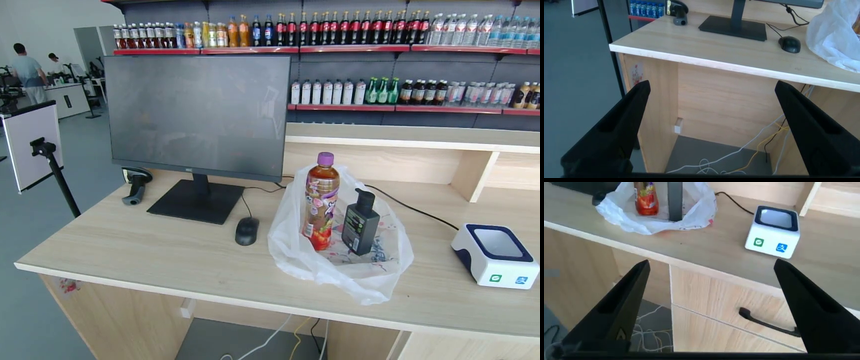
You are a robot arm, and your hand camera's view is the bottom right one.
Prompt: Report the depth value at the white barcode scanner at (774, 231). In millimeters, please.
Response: 307 mm

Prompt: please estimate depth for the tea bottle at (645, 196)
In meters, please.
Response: 0.407 m

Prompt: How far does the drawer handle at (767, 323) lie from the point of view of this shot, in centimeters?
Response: 33.8 cm

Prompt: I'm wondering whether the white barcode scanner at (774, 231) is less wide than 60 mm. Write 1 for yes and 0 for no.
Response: 0

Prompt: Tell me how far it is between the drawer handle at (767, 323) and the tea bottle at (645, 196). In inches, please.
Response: 16.3 in

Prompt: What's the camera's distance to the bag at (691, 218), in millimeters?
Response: 358 mm

